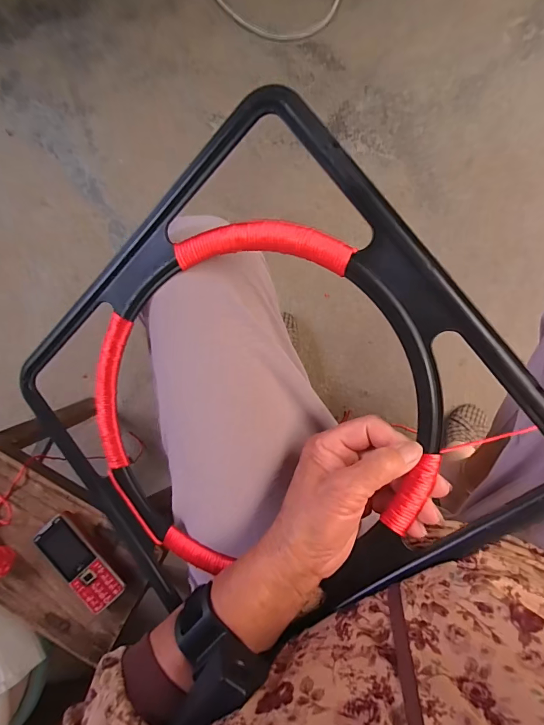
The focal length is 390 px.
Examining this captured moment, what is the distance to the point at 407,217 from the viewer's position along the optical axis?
0.850m

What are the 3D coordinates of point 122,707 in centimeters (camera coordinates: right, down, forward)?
(-9.8, 22.8, 23.7)

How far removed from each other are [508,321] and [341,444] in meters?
0.647

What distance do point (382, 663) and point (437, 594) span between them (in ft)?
0.193

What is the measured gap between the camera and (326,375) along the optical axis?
81.1 cm

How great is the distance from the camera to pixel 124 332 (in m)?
0.329

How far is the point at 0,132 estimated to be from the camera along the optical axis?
922mm

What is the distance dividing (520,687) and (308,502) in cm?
13.6

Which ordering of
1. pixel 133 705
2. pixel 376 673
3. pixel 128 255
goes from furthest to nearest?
1. pixel 128 255
2. pixel 133 705
3. pixel 376 673

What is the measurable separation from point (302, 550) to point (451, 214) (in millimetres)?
809

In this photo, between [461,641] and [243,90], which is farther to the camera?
[243,90]

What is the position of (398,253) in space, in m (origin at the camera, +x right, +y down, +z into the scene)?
(0.082, -0.067, 0.256)

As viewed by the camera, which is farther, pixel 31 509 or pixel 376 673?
pixel 31 509

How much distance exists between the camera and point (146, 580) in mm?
484

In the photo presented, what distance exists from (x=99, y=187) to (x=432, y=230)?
73.0 centimetres

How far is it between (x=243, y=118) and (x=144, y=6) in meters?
0.919

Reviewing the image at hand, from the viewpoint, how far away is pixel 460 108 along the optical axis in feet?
2.685

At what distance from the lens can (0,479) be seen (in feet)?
1.782

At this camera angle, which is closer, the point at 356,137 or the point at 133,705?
the point at 133,705

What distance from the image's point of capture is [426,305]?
0.255 m

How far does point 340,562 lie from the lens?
0.867 ft

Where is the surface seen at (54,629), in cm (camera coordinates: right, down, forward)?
(-29.4, 36.5, 49.9)

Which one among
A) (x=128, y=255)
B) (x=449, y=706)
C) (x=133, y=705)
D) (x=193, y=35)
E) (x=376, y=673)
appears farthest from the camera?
(x=193, y=35)
